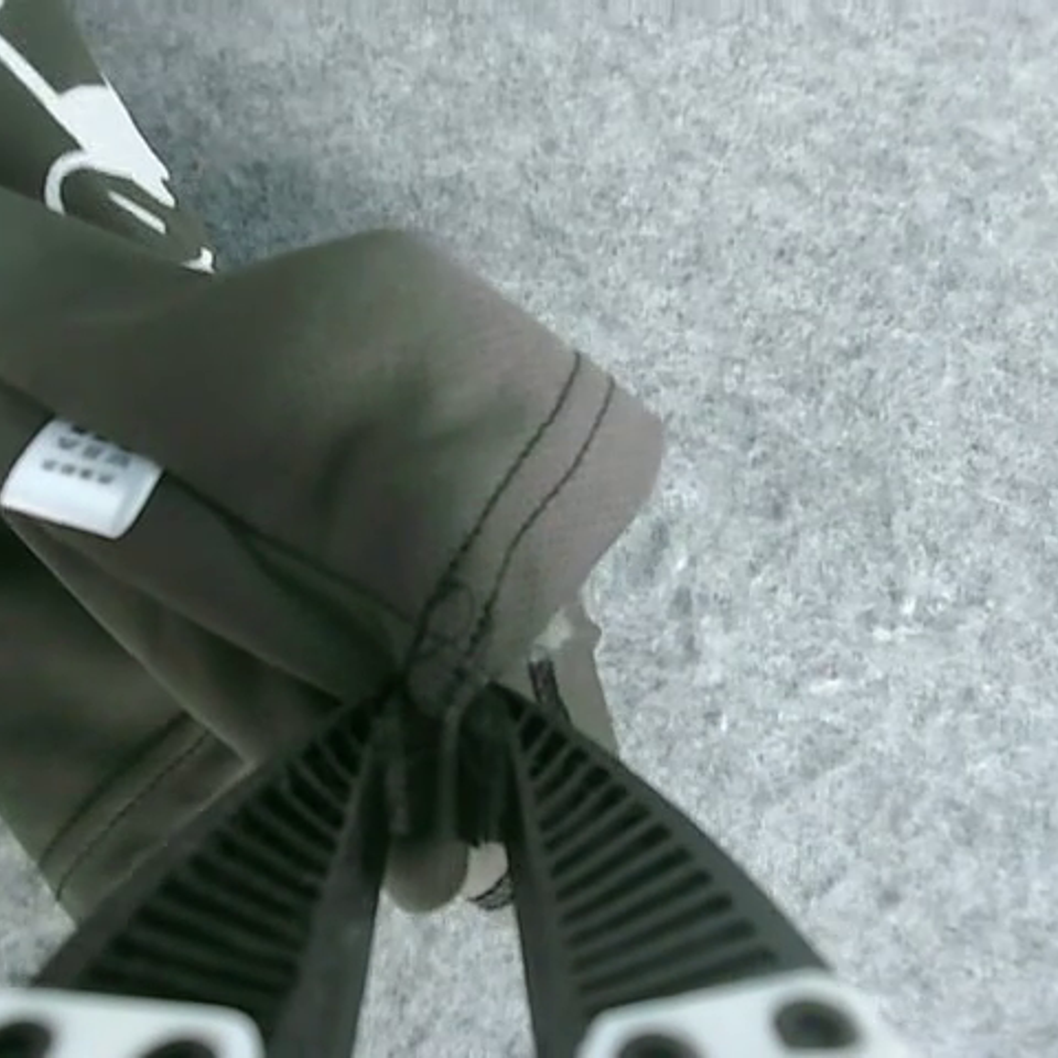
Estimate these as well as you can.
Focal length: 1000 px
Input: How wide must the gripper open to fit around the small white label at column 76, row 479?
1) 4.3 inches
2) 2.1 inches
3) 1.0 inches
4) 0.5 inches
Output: 4)
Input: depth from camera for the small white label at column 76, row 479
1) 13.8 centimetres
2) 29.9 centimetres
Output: 1)
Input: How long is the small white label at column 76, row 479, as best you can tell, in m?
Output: 0.019 metres
